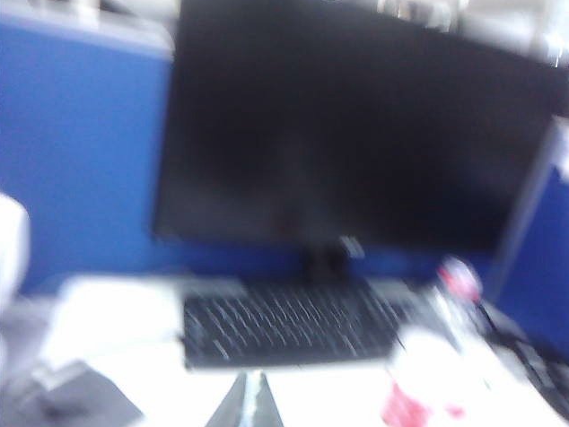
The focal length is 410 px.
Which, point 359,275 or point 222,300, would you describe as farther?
point 359,275

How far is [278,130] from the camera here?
0.518m

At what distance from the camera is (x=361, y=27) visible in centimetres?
50.5

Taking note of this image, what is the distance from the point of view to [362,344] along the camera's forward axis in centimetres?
58.2

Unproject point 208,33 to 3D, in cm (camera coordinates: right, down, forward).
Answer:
(-8.3, -19.7, 45.1)

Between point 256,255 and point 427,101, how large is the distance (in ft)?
1.238

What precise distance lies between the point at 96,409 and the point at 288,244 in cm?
30.3

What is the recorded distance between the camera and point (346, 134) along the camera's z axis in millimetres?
552

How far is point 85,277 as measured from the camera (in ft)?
2.098

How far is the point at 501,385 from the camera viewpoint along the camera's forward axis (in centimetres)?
59.1

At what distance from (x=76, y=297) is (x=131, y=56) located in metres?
0.343

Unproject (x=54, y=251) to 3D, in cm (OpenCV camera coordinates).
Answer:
(-33.8, 5.6, 60.8)

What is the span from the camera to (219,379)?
19.33 inches

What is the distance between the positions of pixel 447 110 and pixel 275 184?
27.7 cm

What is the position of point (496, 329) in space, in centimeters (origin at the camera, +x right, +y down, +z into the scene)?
(36.3, 19.9, 69.3)

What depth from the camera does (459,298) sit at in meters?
0.382

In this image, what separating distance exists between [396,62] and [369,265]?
0.433m

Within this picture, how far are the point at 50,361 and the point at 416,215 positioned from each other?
0.535 metres

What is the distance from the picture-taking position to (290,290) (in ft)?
2.142

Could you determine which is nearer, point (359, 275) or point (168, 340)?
point (168, 340)

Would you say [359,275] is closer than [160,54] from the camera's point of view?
No
